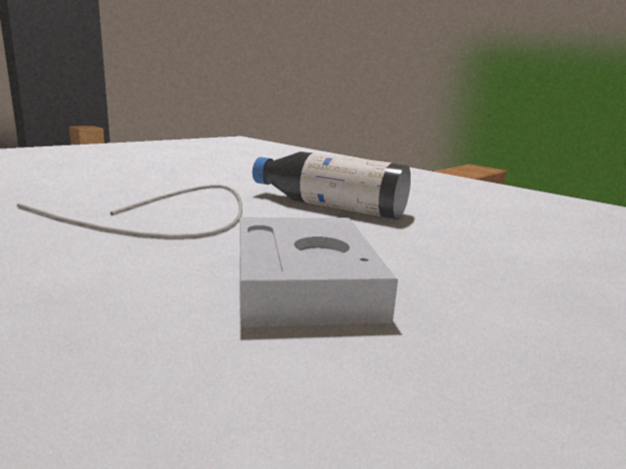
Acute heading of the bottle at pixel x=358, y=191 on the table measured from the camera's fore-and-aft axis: 64 degrees
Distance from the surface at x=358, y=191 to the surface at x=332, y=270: 0.200 m
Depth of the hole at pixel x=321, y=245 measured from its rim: 0.007 m
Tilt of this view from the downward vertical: 72 degrees
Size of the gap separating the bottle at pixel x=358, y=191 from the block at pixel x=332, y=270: 0.089 m
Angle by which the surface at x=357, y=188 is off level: 83 degrees
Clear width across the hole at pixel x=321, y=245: 0.035 m
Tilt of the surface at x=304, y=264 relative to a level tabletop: 0 degrees
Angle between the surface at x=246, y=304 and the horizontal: 90 degrees
